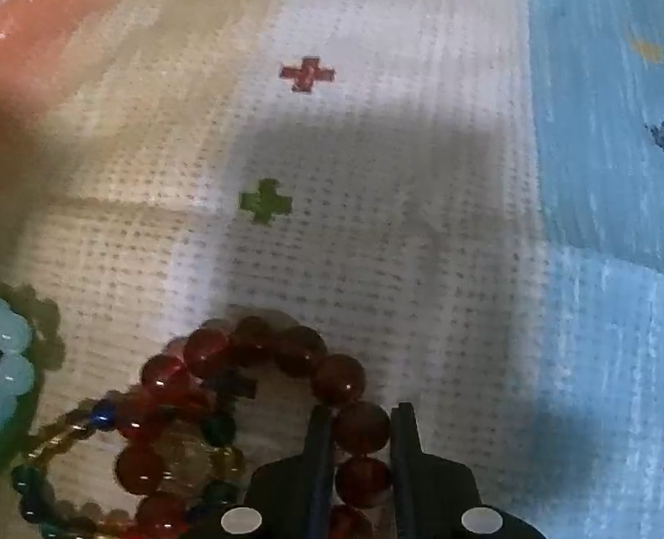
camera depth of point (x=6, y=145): 175 mm
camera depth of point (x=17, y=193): 165 mm
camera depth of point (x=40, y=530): 119 mm
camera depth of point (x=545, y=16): 194 mm
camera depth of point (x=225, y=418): 131 mm
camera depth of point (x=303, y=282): 144 mm
